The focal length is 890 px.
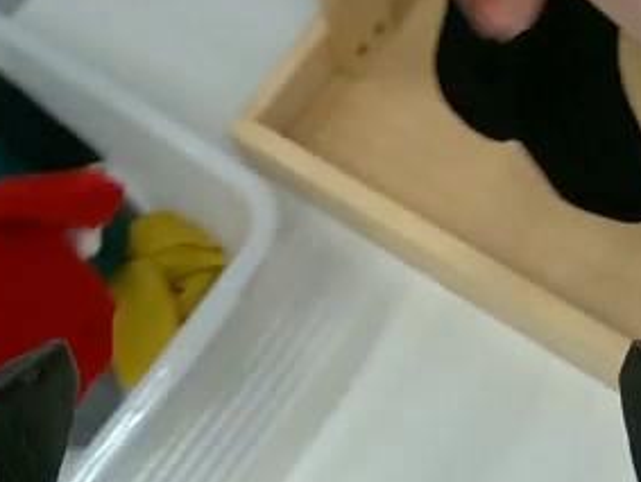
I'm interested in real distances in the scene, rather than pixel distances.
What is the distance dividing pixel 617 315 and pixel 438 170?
15.1 cm

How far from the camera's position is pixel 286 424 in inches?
21.69

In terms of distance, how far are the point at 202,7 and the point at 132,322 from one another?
0.28 m

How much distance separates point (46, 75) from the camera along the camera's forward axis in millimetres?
577

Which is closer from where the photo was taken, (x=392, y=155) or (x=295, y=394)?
(x=295, y=394)

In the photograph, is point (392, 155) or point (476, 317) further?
point (392, 155)

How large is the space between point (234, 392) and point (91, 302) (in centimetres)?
23.4

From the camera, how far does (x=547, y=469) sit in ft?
1.67

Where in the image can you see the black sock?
[560,93]

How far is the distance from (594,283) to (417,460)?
0.15m

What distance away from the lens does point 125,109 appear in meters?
0.54

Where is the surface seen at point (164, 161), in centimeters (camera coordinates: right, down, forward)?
(-9.5, -4.8, 54.8)

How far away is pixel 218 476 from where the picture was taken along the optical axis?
1.792ft

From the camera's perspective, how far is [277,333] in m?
0.57

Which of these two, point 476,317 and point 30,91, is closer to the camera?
point 476,317

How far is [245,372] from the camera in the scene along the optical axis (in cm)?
57.0

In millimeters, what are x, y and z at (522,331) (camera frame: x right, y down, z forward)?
(124, 56, 538)

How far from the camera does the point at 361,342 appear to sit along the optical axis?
1.845 ft
